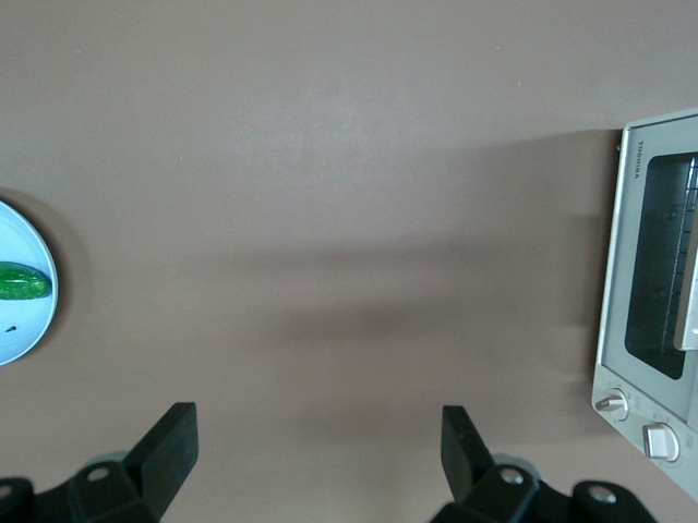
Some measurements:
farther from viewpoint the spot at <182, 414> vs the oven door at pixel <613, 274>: oven door at pixel <613, 274>
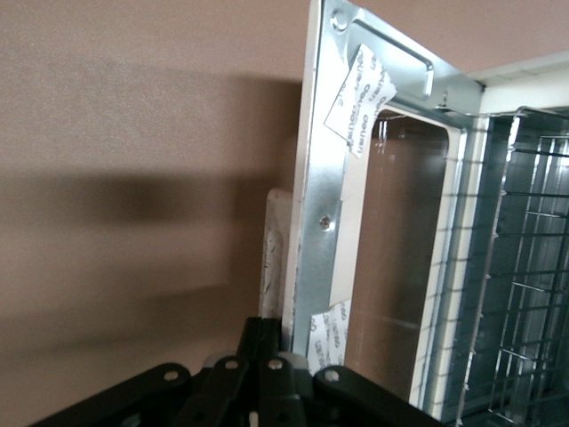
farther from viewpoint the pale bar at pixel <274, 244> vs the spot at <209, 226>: spot at <209, 226>
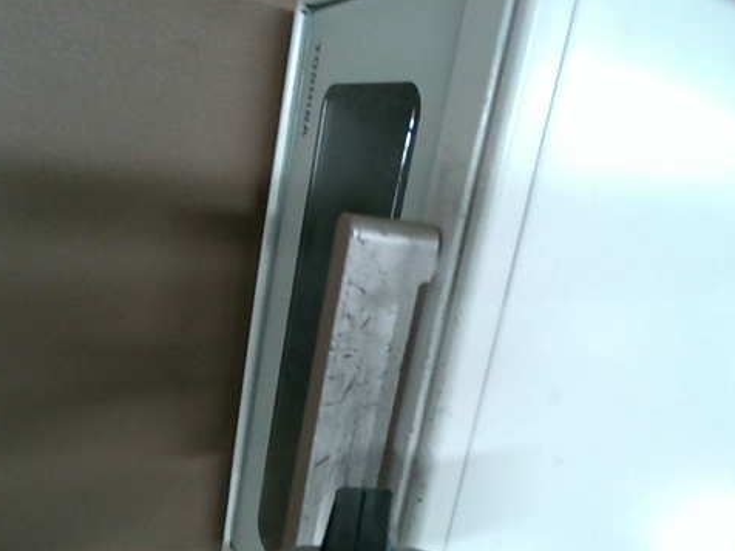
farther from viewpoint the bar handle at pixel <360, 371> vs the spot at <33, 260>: spot at <33, 260>
